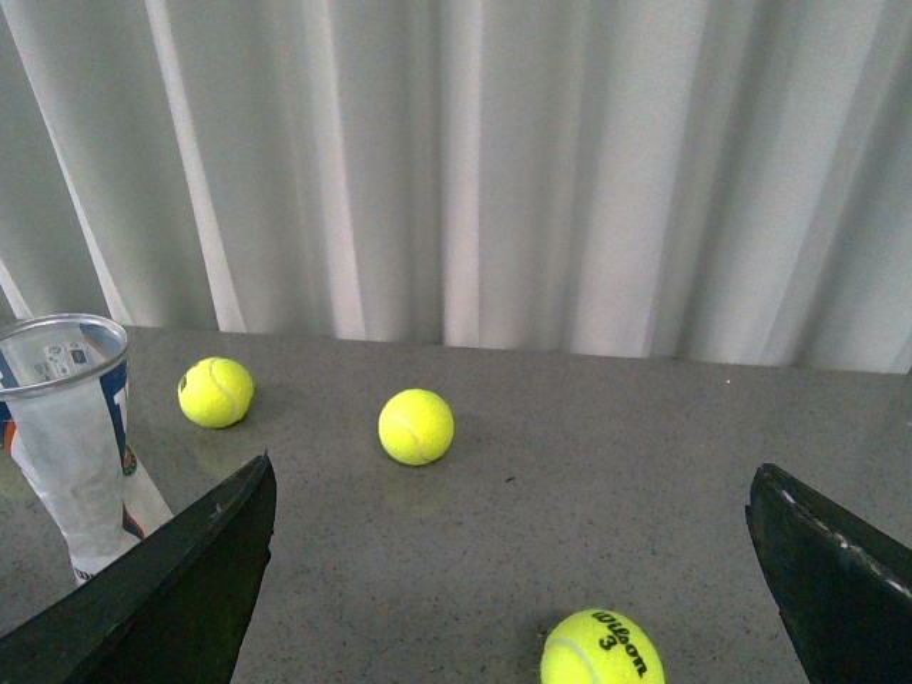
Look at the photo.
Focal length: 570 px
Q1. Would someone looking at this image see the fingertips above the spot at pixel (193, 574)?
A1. Yes.

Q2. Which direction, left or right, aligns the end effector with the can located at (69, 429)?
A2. Looks like left.

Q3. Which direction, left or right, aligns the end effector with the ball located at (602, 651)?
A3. Looks like right.

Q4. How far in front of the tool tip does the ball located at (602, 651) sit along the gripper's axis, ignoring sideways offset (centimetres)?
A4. Approximately 10.9 centimetres.

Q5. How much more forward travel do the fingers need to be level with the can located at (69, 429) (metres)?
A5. Roughly 0.131 metres.

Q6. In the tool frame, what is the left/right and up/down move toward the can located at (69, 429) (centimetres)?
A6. The sideways and vertical offset from the gripper's axis to the can located at (69, 429) is 18.9 centimetres to the left and 9.4 centimetres down.

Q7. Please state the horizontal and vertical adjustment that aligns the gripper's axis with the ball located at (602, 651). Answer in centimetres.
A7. It's 7.1 centimetres to the right and 22.9 centimetres down.

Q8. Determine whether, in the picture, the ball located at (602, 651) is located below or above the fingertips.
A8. In the picture, the ball located at (602, 651) is below the fingertips.

